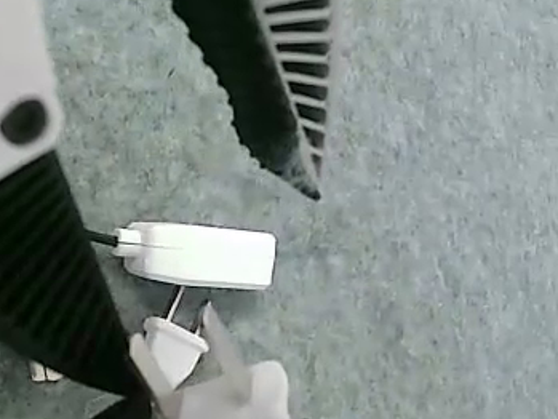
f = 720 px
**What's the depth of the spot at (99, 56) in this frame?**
23.2 centimeters.

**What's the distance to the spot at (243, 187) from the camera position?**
25.9 centimeters.

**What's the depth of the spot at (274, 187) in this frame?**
26.8 centimeters.

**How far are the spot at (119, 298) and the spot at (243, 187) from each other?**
6.1 centimeters.

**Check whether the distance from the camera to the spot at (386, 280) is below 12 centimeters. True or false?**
False.

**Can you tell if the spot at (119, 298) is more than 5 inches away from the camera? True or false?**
True.

